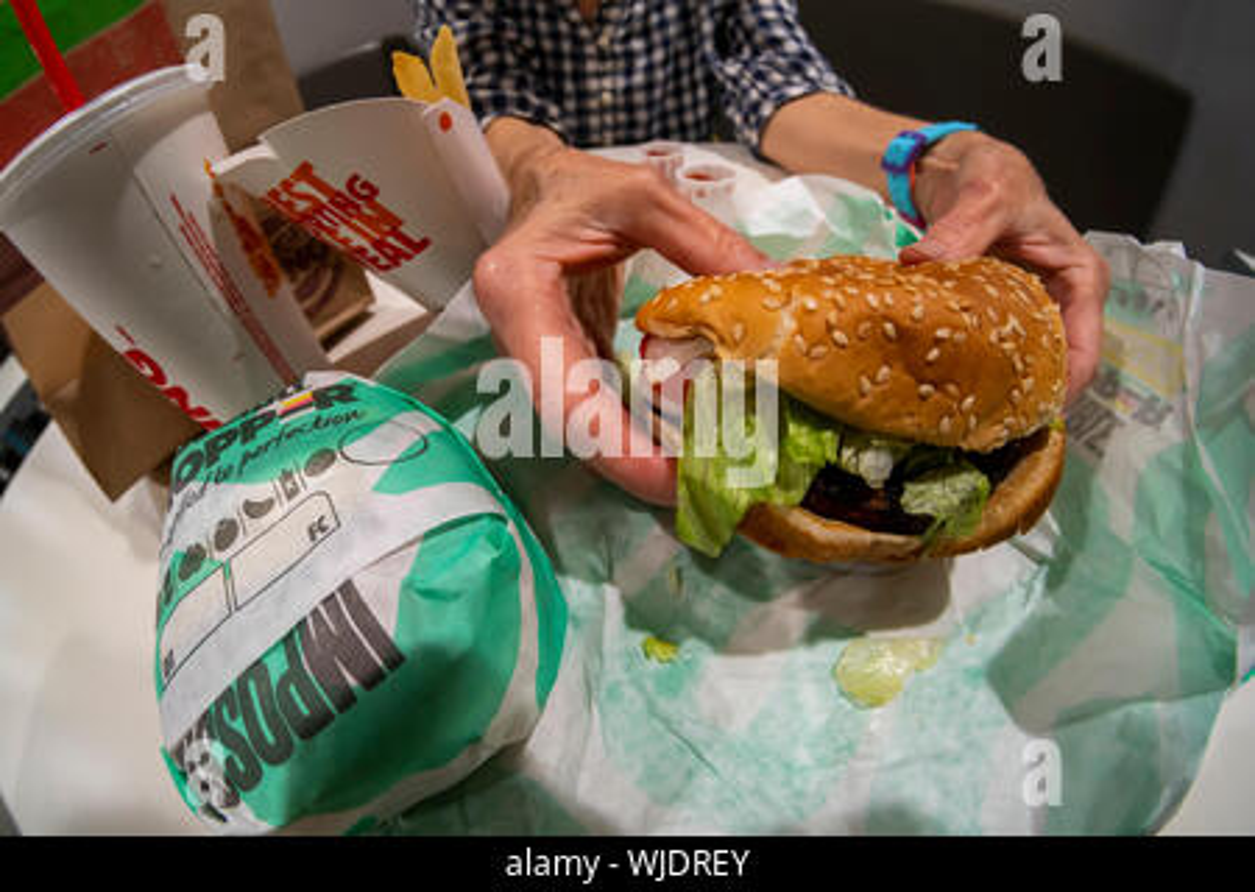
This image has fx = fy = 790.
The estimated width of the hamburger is one hundred fifteen millimetres.
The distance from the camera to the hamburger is two hundred eight millimetres.
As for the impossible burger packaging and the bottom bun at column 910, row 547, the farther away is the bottom bun.
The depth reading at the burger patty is two hundred twenty-eight millimetres.
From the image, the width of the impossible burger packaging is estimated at one hundred seven millimetres.
